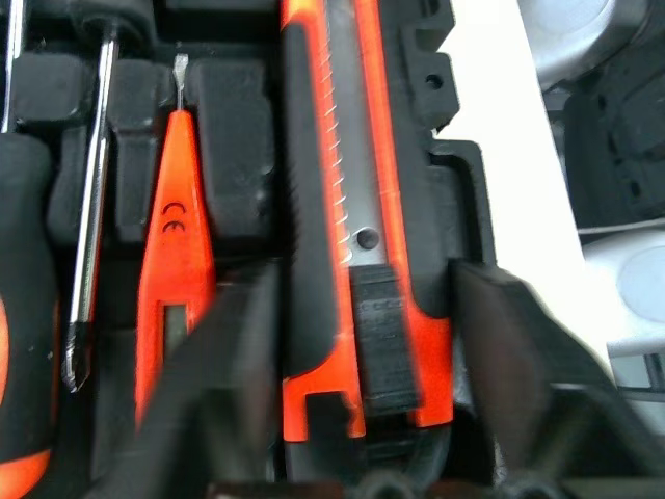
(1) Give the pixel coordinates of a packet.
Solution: I don't see any packet in this image.
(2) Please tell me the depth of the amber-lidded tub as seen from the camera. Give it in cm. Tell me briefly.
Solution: I can't tell, because I don't see any amber-lidded tub.
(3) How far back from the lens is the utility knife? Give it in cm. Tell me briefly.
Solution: The utility knife sits about 9.5 centimeters away.
